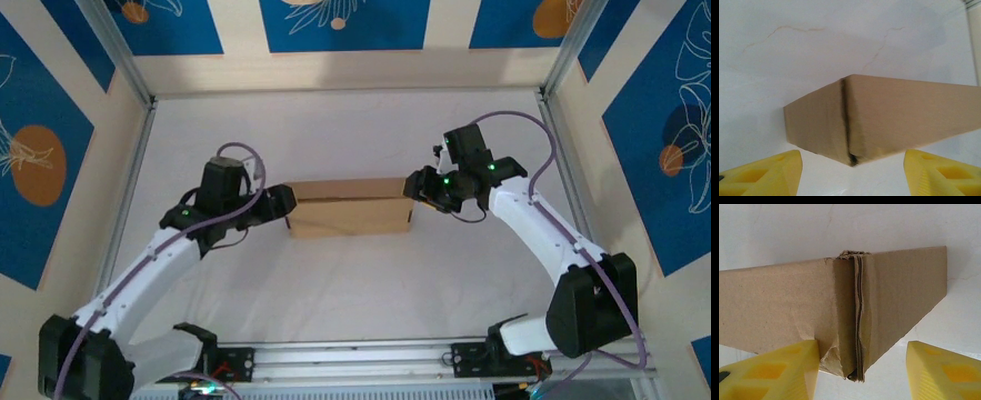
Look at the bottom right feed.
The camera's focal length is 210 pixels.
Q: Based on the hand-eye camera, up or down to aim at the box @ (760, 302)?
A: Up, in the image.
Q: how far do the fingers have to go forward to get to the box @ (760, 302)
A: Around 2.2 cm forward.
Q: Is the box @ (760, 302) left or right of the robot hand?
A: Hmm, left.
